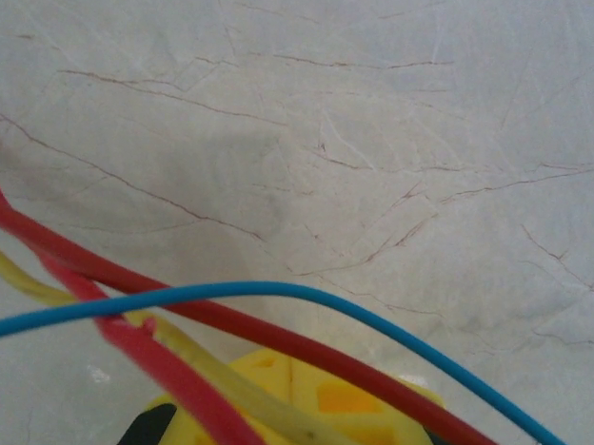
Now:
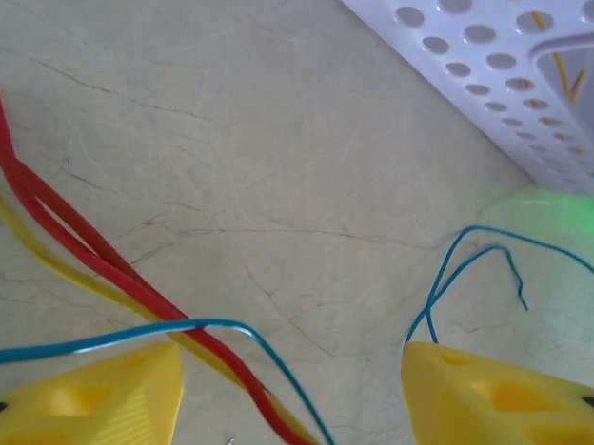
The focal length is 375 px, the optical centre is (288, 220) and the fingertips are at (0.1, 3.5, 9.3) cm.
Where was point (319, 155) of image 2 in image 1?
[592, 68]
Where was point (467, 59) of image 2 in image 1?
out of view
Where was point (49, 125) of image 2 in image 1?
[301, 115]
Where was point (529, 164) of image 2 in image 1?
out of view
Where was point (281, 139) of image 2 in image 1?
[539, 61]
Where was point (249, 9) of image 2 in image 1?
out of view
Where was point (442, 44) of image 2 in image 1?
out of view
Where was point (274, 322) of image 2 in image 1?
[570, 292]
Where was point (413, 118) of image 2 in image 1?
out of view
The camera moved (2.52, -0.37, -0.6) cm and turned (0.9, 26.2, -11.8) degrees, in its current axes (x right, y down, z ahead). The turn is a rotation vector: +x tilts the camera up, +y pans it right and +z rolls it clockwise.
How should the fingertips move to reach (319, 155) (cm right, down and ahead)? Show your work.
In image 1: (592, 68)
Lens distortion: small
With the camera's turn undone = (592, 68) rotated by (-0.9, -26.2, 11.8) degrees = (391, 142)
Shift in x = 391 - 319 = 72 px
Pixels from centre = 391 - 288 = 103 px
Depth = (focal length · move right - pixels from centre · move ahead) / shift = (375 · 2.52 - 103 · (-0.6)) / 72 = (945 - (-61.8)) / 72 = 1006.8 / 72 = 14.0 cm
Right of the camera = (x - centre x) · depth / focal length = (319 - 288) · 14.0 / 375 = 1.2 cm
Down from the camera = (y - centre y) · depth / focal length = (155 - 220) · 14.0 / 375 = -2.4 cm
Offset = (right, down, depth) - fingertips = (1.2, -2.4, 14.0) - (0.1, 3.5, 9.3) = (1.1, -5.9, 4.7) cm
Would closing now pinch that exact spot? no
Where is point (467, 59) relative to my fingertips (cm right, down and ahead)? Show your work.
In image 1: out of view, so can't triangulate
Depth ≈ 12.3 cm
Right of the camera = (x - centre x) · depth / focal length = (467 - 288) · 12.3 / 375 = 5.9 cm
Down from the camera = (y - centre y) · depth / focal length = (59 - 220) · 12.3 / 375 = -5.3 cm
Offset = (right, down, depth) - fingertips = (5.9, -5.3, 12.3) - (0.1, 3.5, 9.3) = (5.8, -8.8, 3.0) cm
Would closing now pinch that exact spot? no
